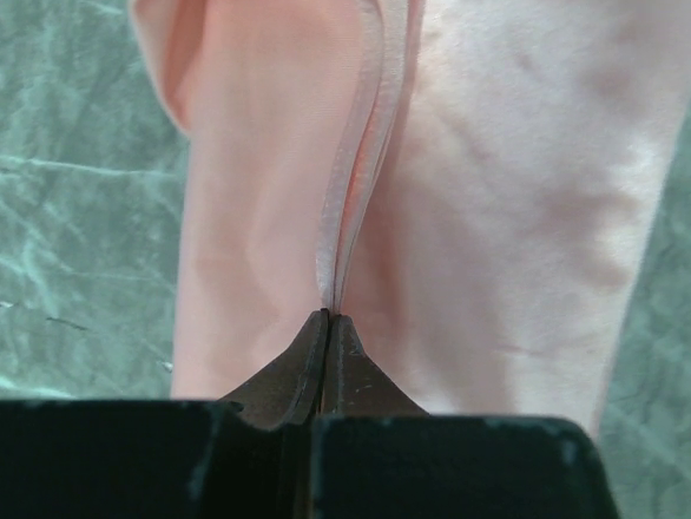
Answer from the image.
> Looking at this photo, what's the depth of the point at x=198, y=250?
17.7 centimeters.
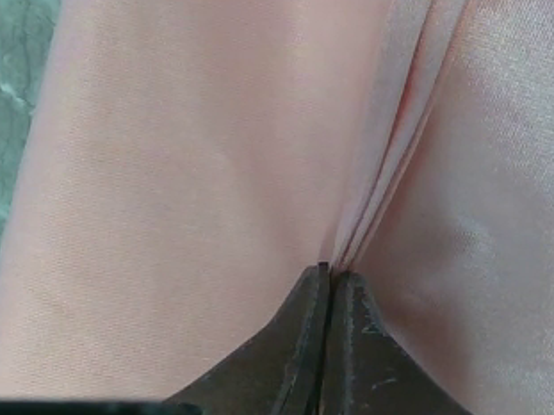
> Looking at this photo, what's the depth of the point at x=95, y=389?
16.0 centimeters.
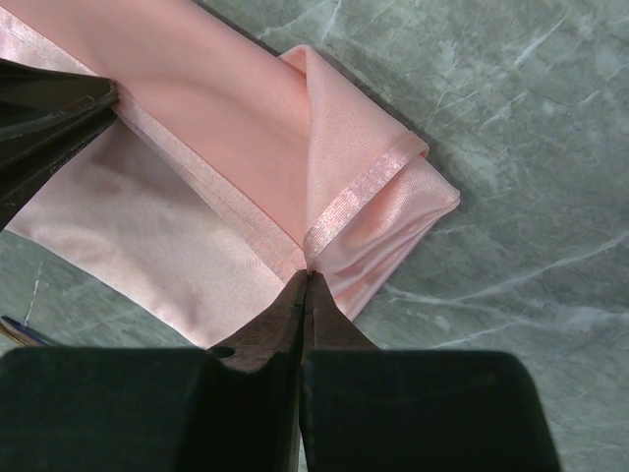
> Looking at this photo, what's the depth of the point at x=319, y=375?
3.2 centimeters.
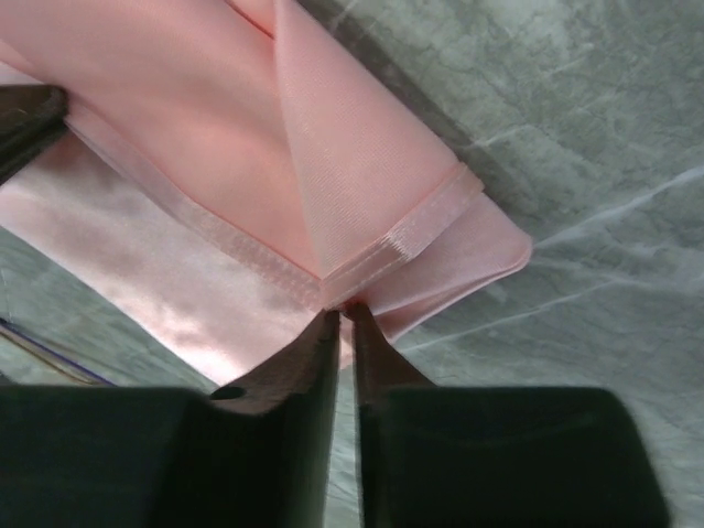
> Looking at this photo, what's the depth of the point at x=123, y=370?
27.9 centimeters.
